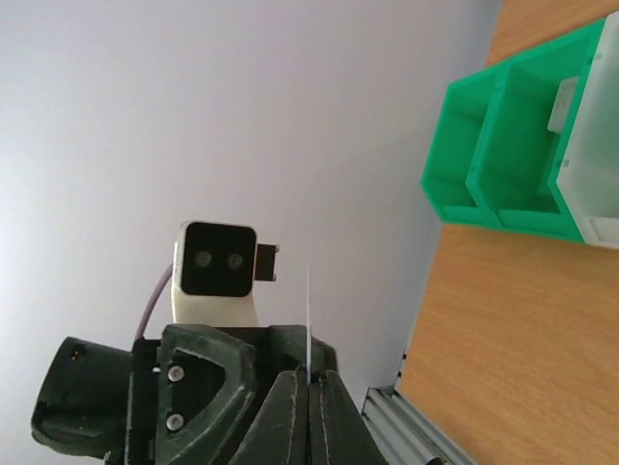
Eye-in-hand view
- I want to know how far the surface at 226,361 is from the camera. Use a full sentence.
- The surface at 226,361 sits 16.1cm from the camera.
- I want to know how far the surface at 534,31 is from the camera. Use a full sentence.
- The surface at 534,31 sits 57.1cm from the camera.
- I want to know how far the surface at 129,127 is from the camera. Use a full sentence.
- The surface at 129,127 sits 61.3cm from the camera.
